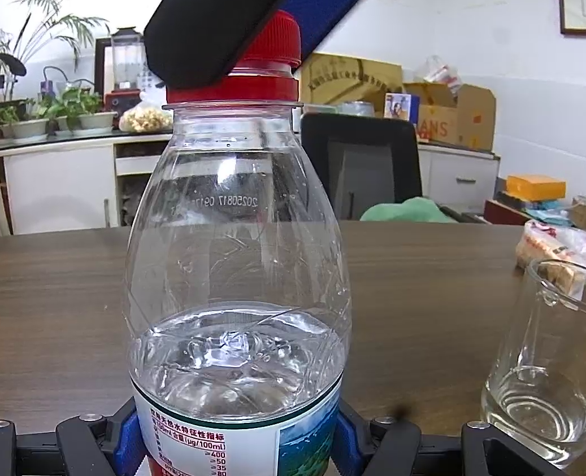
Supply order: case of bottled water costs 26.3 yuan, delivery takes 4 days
the depth at the point at <309, 416>? (Unit: m) Number only.

0.094

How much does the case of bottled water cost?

The case of bottled water costs 26.3 yuan.

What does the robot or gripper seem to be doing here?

Gripping a plastic water bottle

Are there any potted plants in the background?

Yes, on the left

What is the depth value of the upright bottle at <237, 312>? (Unit: m) Number only.

0.082

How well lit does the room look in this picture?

Brightly and evenly lit

